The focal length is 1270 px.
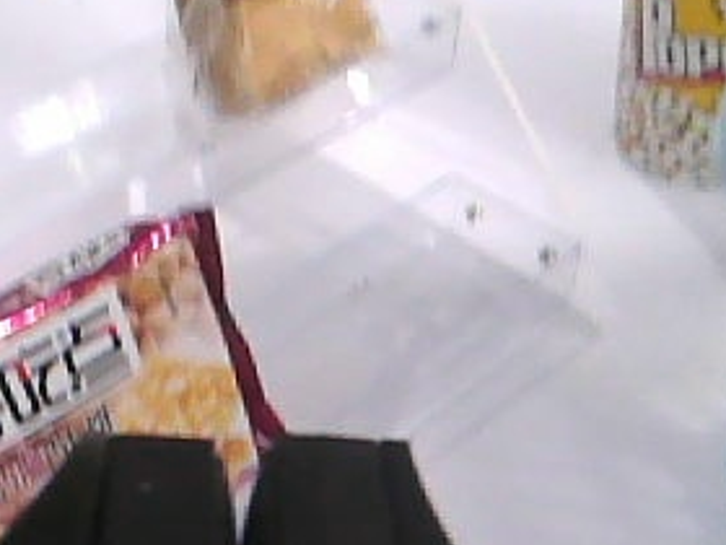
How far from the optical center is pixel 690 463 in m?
0.530

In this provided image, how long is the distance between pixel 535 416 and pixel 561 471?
2.9 cm

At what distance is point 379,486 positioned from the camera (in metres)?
0.106

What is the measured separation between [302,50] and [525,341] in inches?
6.61

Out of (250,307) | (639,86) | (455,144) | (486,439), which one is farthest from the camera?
(455,144)

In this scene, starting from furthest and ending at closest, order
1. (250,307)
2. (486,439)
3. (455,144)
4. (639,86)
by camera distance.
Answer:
(455,144), (639,86), (250,307), (486,439)

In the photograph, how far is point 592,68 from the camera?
74.8 cm

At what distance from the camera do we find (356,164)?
2.230 feet

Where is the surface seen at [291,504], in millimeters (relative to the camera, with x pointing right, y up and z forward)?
(-6, -19, 102)

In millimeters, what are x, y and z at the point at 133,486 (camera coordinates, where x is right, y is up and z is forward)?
(-19, -18, 104)

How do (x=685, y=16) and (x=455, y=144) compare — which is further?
(x=455, y=144)

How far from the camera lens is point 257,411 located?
1.602 feet

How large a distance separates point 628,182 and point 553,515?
0.219 m

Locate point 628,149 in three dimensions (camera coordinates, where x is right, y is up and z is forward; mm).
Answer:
(137, 64, 676)

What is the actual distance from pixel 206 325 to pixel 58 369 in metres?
0.061

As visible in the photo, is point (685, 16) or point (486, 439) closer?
point (486, 439)

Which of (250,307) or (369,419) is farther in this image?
(250,307)

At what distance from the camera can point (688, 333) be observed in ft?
1.921

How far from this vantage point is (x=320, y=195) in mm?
660

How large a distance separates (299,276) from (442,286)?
68 millimetres

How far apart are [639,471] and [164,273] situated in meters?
0.216

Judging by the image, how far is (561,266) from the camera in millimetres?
606

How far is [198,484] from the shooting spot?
0.106 m
